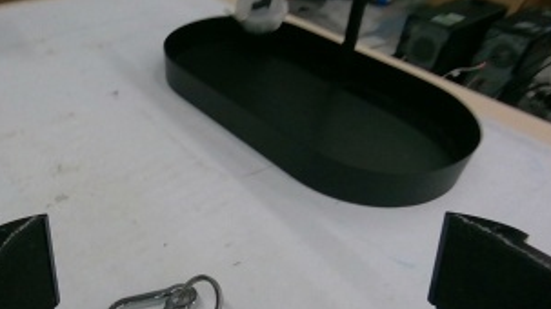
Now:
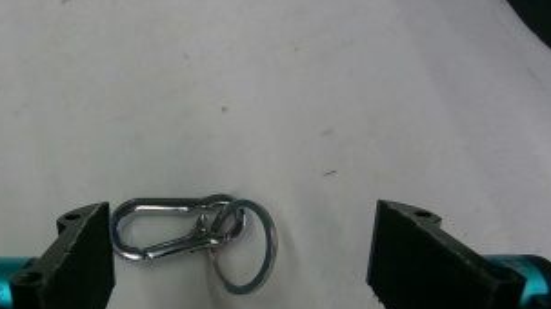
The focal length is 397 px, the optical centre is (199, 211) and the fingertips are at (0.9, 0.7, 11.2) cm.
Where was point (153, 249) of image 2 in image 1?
out of view
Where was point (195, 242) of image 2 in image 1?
out of view
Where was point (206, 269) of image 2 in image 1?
out of view
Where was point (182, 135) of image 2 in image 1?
[142, 261]
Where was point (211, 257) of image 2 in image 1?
out of view
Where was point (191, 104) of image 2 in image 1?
[144, 245]
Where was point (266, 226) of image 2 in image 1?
[213, 284]
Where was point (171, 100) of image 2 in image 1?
[131, 244]
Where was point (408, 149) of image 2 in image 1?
[274, 245]
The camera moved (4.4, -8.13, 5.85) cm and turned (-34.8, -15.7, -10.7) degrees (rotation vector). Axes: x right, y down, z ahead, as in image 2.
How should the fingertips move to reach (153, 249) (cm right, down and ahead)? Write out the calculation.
Same point in image 1: out of view, so can't triangulate
Depth ≈ 13.5 cm
Right of the camera = (x − centre x) × depth ÷ focal length = (153 − 199) × 13.5 ÷ 397 = -1.6 cm
Down from the camera = (y − centre y) × depth ÷ focal length = (249 − 211) × 13.5 ÷ 397 = 1.3 cm
From the fingertips = (right, down, depth) − fingertips = (-1.6, 1.3, 13.5) − (0.9, 0.7, 11.2) = (-2.5, 0.6, 2.3) cm
Between the fingers? no
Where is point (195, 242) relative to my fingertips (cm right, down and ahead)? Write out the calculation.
Same point in image 1: out of view, so can't triangulate
Depth ≈ 13.5 cm
Right of the camera = (x − centre x) × depth ÷ focal length = (195 − 199) × 13.5 ÷ 397 = -0.1 cm
Down from the camera = (y − centre y) × depth ÷ focal length = (242 − 211) × 13.5 ÷ 397 = 1.1 cm
From the fingertips = (right, down, depth) − fingertips = (-0.1, 1.1, 13.5) − (0.9, 0.7, 11.2) = (-1.0, 0.4, 2.3) cm
Between the fingers? no
